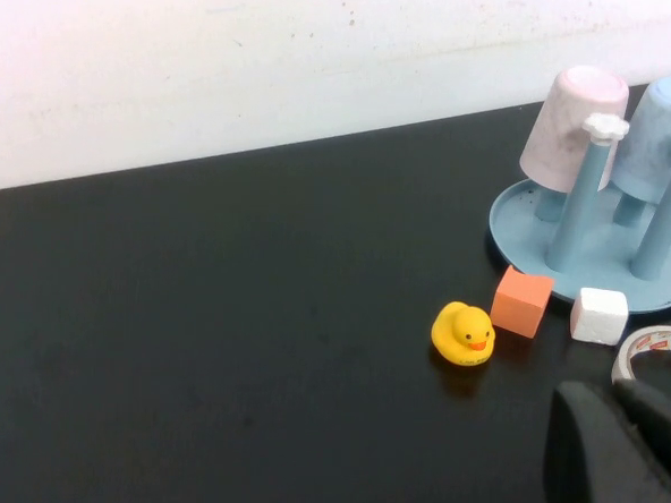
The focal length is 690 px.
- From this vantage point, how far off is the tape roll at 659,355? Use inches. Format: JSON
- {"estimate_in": 21}
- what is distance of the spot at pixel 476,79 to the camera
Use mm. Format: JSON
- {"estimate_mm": 832}
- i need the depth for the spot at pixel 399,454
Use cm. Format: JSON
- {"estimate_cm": 46}
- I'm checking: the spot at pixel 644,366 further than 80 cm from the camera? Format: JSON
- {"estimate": false}
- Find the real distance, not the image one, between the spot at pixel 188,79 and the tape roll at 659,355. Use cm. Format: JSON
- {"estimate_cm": 49}
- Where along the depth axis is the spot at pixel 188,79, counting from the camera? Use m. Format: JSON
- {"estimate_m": 0.68}
